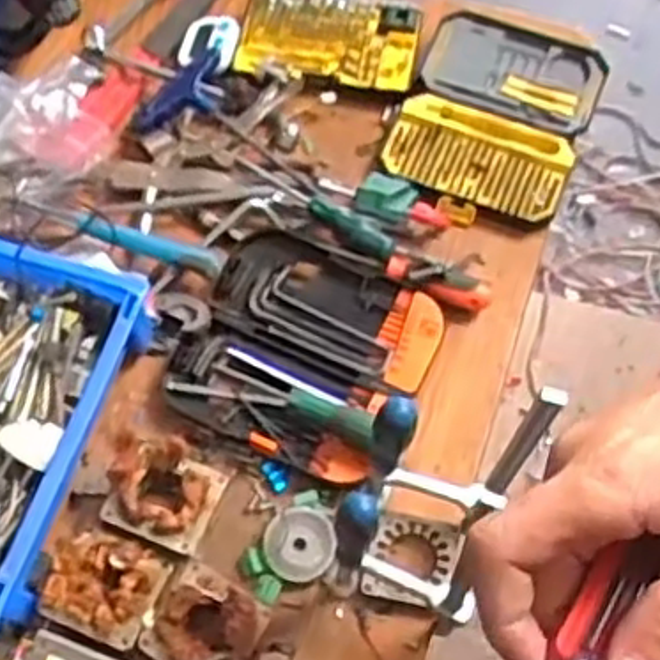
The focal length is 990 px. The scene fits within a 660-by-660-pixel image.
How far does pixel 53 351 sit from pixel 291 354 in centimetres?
21.2

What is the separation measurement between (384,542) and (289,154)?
0.43 m

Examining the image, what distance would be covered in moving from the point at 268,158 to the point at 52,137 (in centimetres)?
22.0

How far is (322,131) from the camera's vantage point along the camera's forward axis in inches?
42.08

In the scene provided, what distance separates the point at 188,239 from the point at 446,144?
29.1 centimetres

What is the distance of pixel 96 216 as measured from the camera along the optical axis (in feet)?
3.14

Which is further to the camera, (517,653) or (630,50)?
(630,50)

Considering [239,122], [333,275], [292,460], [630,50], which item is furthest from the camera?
[630,50]

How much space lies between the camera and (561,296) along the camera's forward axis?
1.84 metres

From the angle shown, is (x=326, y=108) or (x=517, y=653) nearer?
(x=517, y=653)

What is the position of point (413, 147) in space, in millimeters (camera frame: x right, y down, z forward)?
(88, -190, 1045)

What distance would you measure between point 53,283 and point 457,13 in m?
0.56

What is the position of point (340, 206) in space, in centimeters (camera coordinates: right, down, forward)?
(1.1, -12.4, 100.1)

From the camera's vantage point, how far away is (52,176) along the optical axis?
3.315 feet

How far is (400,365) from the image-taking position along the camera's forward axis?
919 millimetres

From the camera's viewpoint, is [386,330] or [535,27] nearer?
[386,330]

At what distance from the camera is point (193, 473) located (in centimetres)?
85.5

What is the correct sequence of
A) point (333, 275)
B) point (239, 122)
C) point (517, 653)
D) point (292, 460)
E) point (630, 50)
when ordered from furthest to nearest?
point (630, 50) → point (239, 122) → point (333, 275) → point (292, 460) → point (517, 653)

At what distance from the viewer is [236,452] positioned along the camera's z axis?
894mm

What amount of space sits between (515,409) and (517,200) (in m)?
0.76

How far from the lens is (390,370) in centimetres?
91.7

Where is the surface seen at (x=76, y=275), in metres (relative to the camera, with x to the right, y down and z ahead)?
(-0.222, -0.048, 0.883)

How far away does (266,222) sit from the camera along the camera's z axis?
100.3 cm
